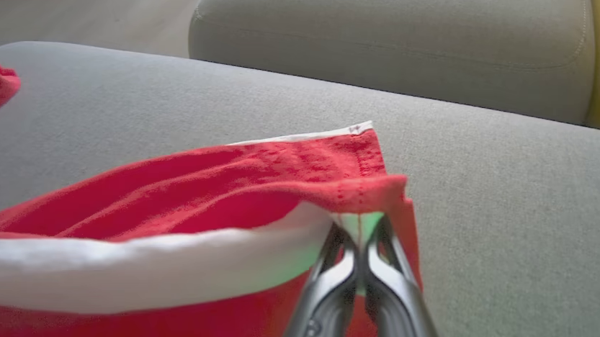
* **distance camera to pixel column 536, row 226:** 20.8 centimeters.
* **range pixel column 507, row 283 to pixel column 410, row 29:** 33.5 centimeters.
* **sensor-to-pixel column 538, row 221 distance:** 20.9 centimeters.
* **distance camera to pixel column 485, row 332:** 17.6 centimeters.
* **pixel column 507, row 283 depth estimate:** 18.9 centimeters.
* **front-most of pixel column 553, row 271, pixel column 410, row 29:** Pixel column 553, row 271.
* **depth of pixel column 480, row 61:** 40.9 centimeters.
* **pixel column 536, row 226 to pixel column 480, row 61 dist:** 27.0 centimeters.
